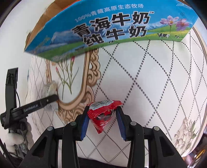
Input: Could you estimate how far the surface at (x=82, y=122) is from the camera?
(1) 7.7 cm (2) 2.7 cm (3) 4.6 cm
Output: (1)
Input: Estimate the distance between the camera and the surface at (x=152, y=70).
(1) 20.9 cm (2) 6.8 cm (3) 11.9 cm
Output: (3)
Input: Which is nearer to the camera, would you say: the surface at (x=127, y=105) or the red snack packet located at (x=103, y=115)?
(1) the surface at (x=127, y=105) (2) the red snack packet located at (x=103, y=115)
Output: (2)
Input: How far away does the surface at (x=38, y=94) sit from the point where this was shot?
(1) 27.1 cm (2) 93.2 cm (3) 50.2 cm
Output: (1)
